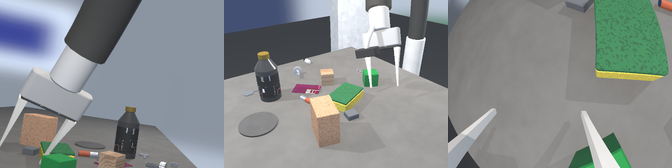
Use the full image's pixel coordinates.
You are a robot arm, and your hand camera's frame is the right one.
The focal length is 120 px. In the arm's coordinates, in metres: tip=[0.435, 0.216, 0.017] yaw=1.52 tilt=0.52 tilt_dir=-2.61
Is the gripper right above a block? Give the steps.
Block: pixel (579, 5)
Spot straight below the gripper: (548, 110)
Error right in the image ≈ 0.043 m
Error up in the image ≈ 0.123 m
Image right, in the arm's axes = (cos(yaw), sin(yaw)) = (cos(1.52), sin(1.52)) = (0.051, 0.999)
Image up, in the arm's axes = (-sin(yaw), cos(yaw)) = (-0.999, 0.051)
Move = error right · image right + error up · image up = 0.043 · (0.051, 0.999) + 0.123 · (-0.999, 0.051) = (-0.121, 0.049) m
Goal = tip + move = (0.435, 0.216) + (-0.121, 0.049) = (0.314, 0.265) m
Distance to move = √((-0.121)² + 0.049²) = 0.131 m
Lined up (within 0.02 m)? 0.131 ≥ 0.02, so no
